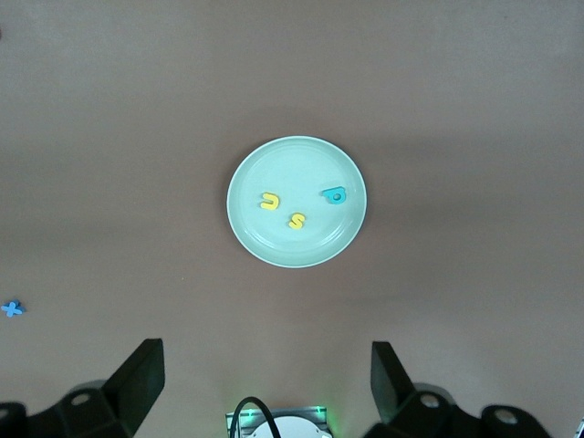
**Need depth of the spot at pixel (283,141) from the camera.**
19 inches.

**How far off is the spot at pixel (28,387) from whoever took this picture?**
24 inches.

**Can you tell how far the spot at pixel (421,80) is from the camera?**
18 inches.

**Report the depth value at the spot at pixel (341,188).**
20 inches.

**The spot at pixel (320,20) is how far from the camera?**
17 inches.

